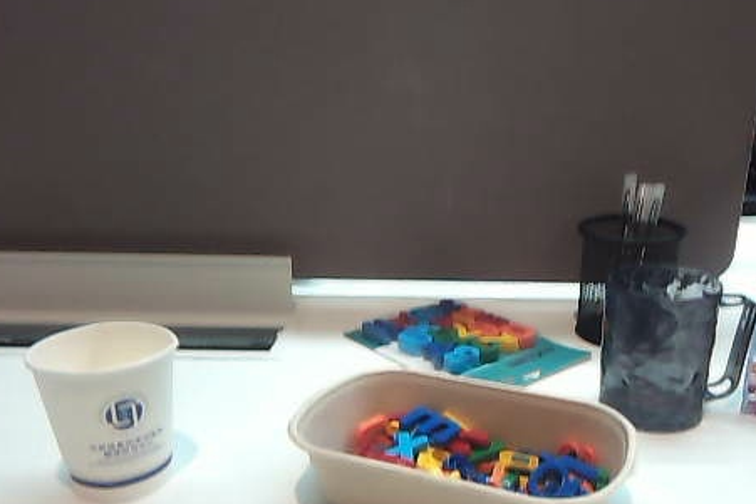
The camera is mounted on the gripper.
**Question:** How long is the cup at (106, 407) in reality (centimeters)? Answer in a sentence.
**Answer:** Based on the photo, the length of the cup at (106, 407) is estimated at 9.6 cm.

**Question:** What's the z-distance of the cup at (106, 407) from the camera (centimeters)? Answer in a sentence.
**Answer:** The range from the camera to the cup at (106, 407) is 40.1 cm.

